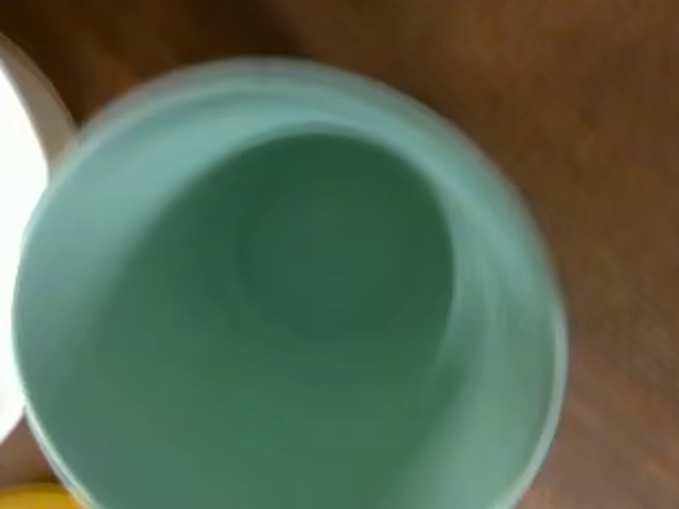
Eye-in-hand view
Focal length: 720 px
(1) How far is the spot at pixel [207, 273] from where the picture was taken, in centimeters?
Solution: I'd estimate 17.0 centimeters.
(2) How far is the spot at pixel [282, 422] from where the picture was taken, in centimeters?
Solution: I'd estimate 14.4 centimeters.
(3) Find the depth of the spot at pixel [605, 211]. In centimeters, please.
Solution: 17.6 centimeters, roughly.
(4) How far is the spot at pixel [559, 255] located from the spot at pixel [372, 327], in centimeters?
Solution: Roughly 5.0 centimeters.
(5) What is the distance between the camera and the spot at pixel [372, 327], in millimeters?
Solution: 177 millimeters from the camera.
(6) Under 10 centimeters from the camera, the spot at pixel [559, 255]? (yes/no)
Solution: no
